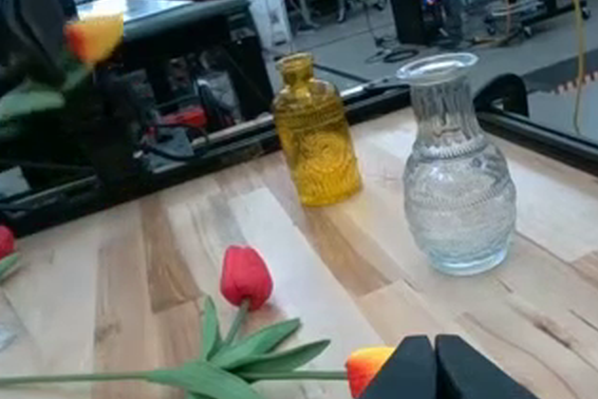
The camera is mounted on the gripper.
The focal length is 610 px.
Turn this photo 90° to the right: does the green stem at pixel 86,377 end up above or below the red tulip at pixel 245,284?
(A) above (B) below
Answer: (A)
Printed on a clear overhead transparency and flipped over, which side of the red tulip at pixel 245,284 would the green stem at pixel 86,377 show up on, right or left?
(A) right (B) left
Answer: (A)
If a slot were cut just big enough for the red tulip at pixel 245,284 to pass through lying flat, could the yellow bottle at pixel 310,111 also pass through it?
(A) no (B) yes
Answer: (A)
